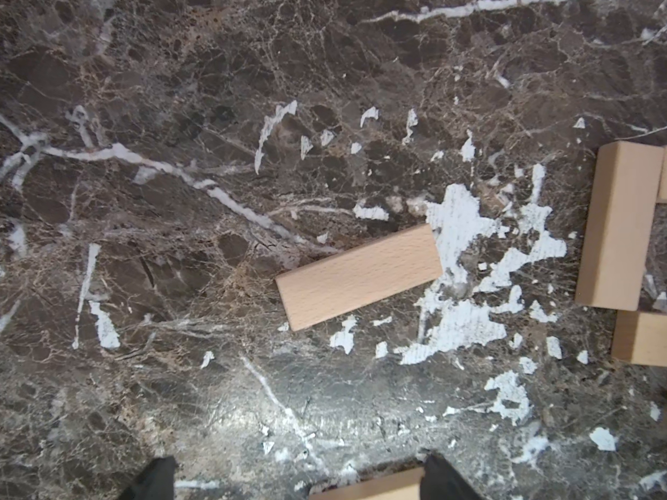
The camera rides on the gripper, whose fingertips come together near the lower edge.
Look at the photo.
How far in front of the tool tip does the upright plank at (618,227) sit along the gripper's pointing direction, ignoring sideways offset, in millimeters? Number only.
135
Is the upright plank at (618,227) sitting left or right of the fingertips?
right
